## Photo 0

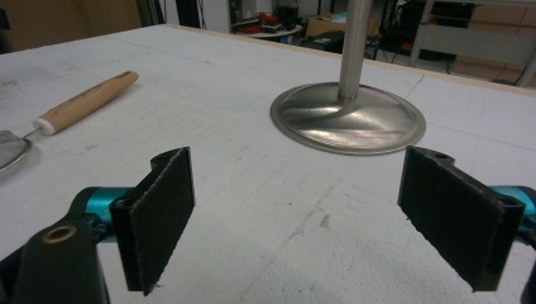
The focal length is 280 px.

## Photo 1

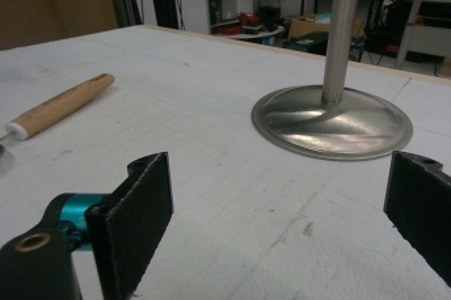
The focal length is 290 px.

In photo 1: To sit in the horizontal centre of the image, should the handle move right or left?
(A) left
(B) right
(B) right
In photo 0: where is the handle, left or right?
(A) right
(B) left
(B) left
